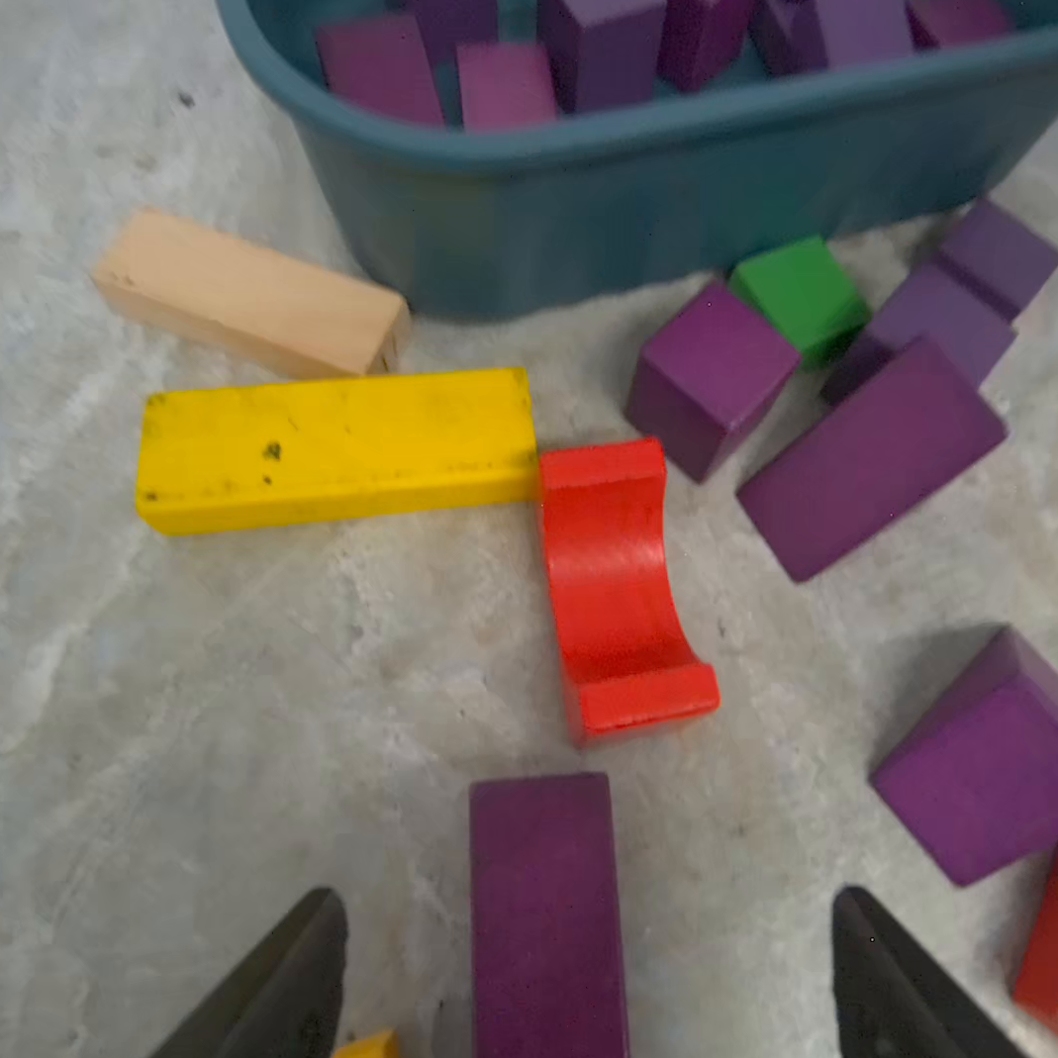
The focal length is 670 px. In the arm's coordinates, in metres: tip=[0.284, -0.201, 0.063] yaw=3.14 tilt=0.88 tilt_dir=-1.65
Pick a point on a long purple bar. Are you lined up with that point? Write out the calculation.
Long purple bar: at (546, 958)
Going straight down, the gripper lands at: (577, 893)
Gap right in the picture ≈ -0.005 m
Gap up in the picture ≈ -0.010 m
Picture right, in the arm's axes = (cos(yaw), sin(yaw)) = (cos(3.14), sin(3.14)) = (-1.000, 0.002)
Picture up, in the arm's axes = (-sin(yaw), cos(yaw)) = (-0.002, -1.000)
Move = gap right * picture right + gap up * picture up = -0.005 * (-1.000, 0.002) + (-0.010) * (-0.002, -1.000) = (0.005, 0.010) m
New position = tip + move = (0.284, -0.201) + (0.005, 0.010) = (0.289, -0.191) m
Length of the move = sqrt(0.005^2 + 0.010^2) = 0.011 m
Lined up (within 0.02 m)? 0.011 < 0.02, so yes
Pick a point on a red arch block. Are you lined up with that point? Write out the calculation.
Red arch block: at (616, 590)
Going straight down, the gripper lands at: (577, 893)
Gap right in the picture ≈ 0.009 m
Gap up in the picture ≈ 0.057 m
Picture right, in the arm's axes = (cos(yaw), sin(yaw)) = (cos(3.14), sin(3.14)) = (-1.000, 0.002)
Picture up, in the arm's axes = (-sin(yaw), cos(yaw)) = (-0.002, -1.000)
Move = gap right * picture right + gap up * picture up = 0.009 * (-1.000, 0.002) + 0.057 * (-0.002, -1.000) = (-0.009, -0.057) m
New position = tip + move = (0.284, -0.201) + (-0.009, -0.057) = (0.275, -0.258) m
Length of the move = sqrt((-0.009)^2 + (-0.057)^2) = 0.058 m
Lined up (within 0.02 m)? 0.058 >= 0.02, so no
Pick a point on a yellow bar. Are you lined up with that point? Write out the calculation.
Yellow bar: at (334, 451)
Going straight down, the gripper lands at: (577, 893)
Gap right in the picture ≈ -0.056 m
Gap up in the picture ≈ 0.086 m
Picture right, in the arm's axes = (cos(yaw), sin(yaw)) = (cos(3.14), sin(3.14)) = (-1.000, 0.002)
Picture up, in the arm's axes = (-sin(yaw), cos(yaw)) = (-0.002, -1.000)
Move = gap right * picture right + gap up * picture up = -0.056 * (-1.000, 0.002) + 0.086 * (-0.002, -1.000) = (0.056, -0.086) m
New position = tip + move = (0.284, -0.201) + (0.056, -0.086) = (0.340, -0.287) m
Length of the move = sqrt(0.056^2 + (-0.086)^2) = 0.103 m
Lined up (within 0.02 m)? 0.103 >= 0.02, so no
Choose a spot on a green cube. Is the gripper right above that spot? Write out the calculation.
Green cube: at (801, 295)
Going straight down, the gripper lands at: (577, 893)
Gap right in the picture ≈ 0.062 m
Gap up in the picture ≈ 0.136 m
Picture right, in the arm's axes = (cos(yaw), sin(yaw)) = (cos(3.14), sin(3.14)) = (-1.000, 0.002)
Picture up, in the arm's axes = (-sin(yaw), cos(yaw)) = (-0.002, -1.000)
Move = gap right * picture right + gap up * picture up = 0.062 * (-1.000, 0.002) + 0.136 * (-0.002, -1.000) = (-0.062, -0.136) m
New position = tip + move = (0.284, -0.201) + (-0.062, -0.136) = (0.222, -0.337) m
Length of the move = sqrt((-0.062)^2 + (-0.136)^2) = 0.149 m
Lined up (within 0.02 m)? 0.149 >= 0.02, so no
